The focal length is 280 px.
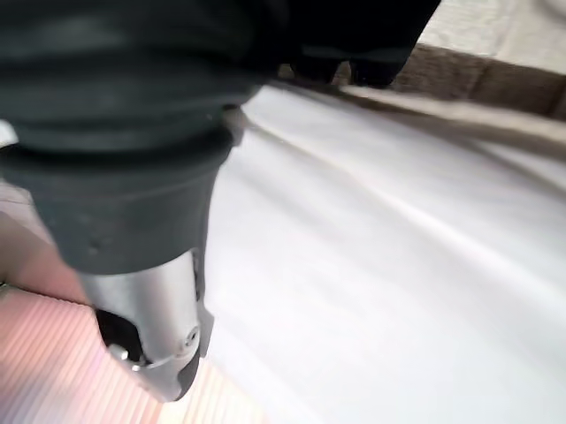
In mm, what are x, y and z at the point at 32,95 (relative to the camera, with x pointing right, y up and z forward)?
(-86, 47, 100)

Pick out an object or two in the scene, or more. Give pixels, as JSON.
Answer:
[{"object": "cloth", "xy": [398, 266]}]

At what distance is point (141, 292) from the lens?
0.550 ft

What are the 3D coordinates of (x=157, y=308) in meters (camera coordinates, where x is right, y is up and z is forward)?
(-0.071, -0.053, 0.179)

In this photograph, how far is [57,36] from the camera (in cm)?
9.1

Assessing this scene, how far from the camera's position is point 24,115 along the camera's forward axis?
0.105 meters

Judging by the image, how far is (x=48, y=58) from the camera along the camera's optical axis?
0.095m

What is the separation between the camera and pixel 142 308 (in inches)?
6.92

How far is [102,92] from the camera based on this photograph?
100 mm

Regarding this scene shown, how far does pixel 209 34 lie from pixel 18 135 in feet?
0.281

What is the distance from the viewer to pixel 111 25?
9.1cm

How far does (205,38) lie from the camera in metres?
0.106
